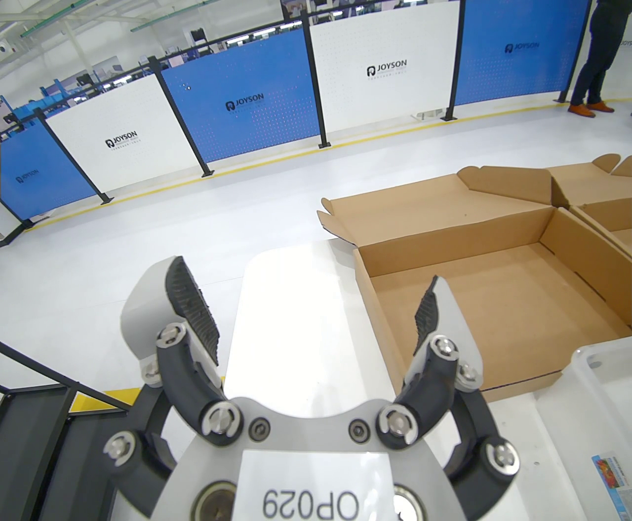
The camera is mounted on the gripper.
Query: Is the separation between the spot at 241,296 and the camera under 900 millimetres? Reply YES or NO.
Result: YES
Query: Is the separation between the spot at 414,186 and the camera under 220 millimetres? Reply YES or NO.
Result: NO
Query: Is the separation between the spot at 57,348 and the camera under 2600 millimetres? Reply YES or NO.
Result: YES
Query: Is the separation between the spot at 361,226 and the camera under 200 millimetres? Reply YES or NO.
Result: NO
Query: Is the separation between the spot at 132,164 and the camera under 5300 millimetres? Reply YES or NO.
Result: YES
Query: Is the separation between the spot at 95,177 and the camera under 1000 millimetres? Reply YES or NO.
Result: NO
